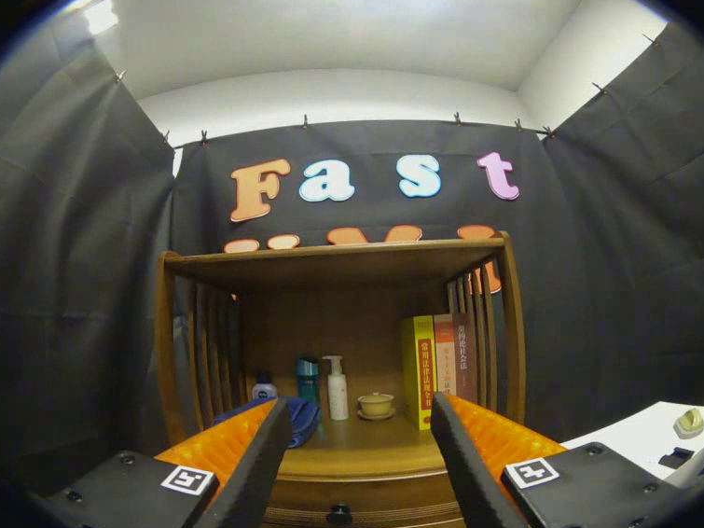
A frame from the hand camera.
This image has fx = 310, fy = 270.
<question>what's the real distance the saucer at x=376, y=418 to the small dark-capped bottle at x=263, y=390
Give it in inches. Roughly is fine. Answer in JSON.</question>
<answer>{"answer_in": 11}</answer>
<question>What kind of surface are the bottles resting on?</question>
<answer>A wooden shelf</answer>
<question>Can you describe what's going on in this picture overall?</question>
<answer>A gripper with two orange-padded fingers faces a wooden shelf unit holding bottles, a blue cloth, a small lidded cup and some books. Black sheets hang around the area, and colorful letters on the back one spell "Fast", with more letters partly hidden behind the shelf.</answer>
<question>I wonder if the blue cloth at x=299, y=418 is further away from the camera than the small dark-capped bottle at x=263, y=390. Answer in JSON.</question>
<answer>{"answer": false}</answer>
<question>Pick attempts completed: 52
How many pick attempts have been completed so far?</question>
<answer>52 pick attempts</answer>
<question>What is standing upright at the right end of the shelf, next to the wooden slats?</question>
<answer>A row of thick books</answer>
